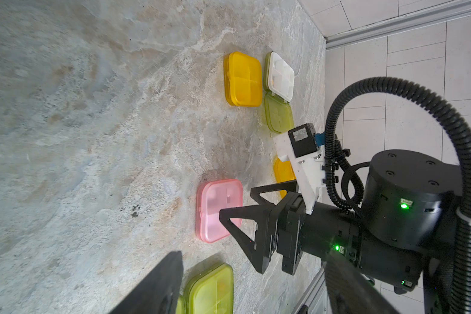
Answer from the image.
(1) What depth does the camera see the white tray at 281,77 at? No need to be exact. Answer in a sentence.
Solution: The white tray at 281,77 sits about 0.39 meters away.
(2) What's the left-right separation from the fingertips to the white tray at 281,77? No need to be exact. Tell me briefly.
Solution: 0.05 meters to the right, approximately.
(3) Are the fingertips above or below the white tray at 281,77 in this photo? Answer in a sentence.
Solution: The fingertips appear below the white tray at 281,77 in the photo.
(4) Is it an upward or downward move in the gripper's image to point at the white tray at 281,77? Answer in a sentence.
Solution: Shift up.
